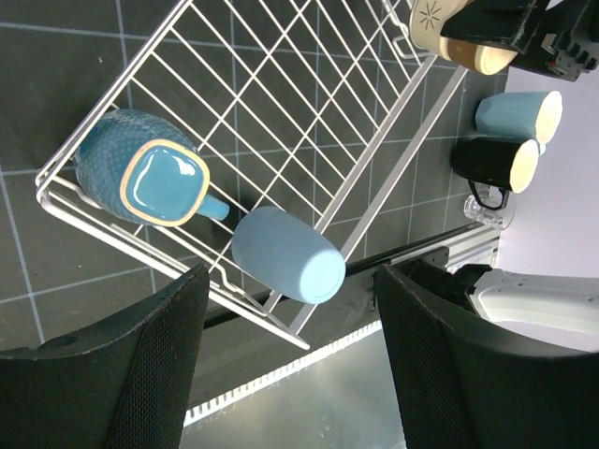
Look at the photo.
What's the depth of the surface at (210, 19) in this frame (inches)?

~14 in

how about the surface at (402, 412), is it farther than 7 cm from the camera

yes

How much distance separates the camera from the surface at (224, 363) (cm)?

~47 cm

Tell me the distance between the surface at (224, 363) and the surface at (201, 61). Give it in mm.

~352 mm

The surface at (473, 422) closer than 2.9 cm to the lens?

no

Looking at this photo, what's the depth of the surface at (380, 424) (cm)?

~74 cm

